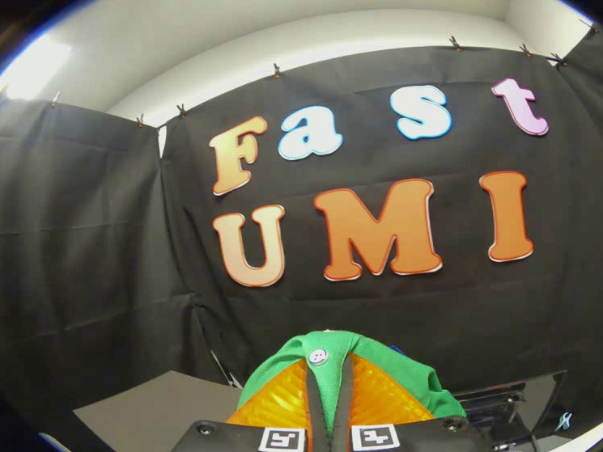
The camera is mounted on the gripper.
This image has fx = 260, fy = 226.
Work out how far point (x=208, y=343) is from the camera's viewpoint.
A. 151.2 in B. 84.0 in C. 46.6 in
C
Given point (x=399, y=171) and point (x=295, y=55), return the one farther from the camera.
A. point (x=399, y=171) B. point (x=295, y=55)
B
Which has the lower depth value, point (x=460, y=178) or point (x=388, y=152)?
A. point (x=388, y=152) B. point (x=460, y=178)
B
Which one is more in the foreground, point (x=244, y=208) or point (x=361, y=176)?
A. point (x=361, y=176) B. point (x=244, y=208)
A
Q: distance between point (x=208, y=343) and point (x=399, y=171)?
A. 184.0 in B. 119.0 in C. 49.7 in D. 76.9 in
C
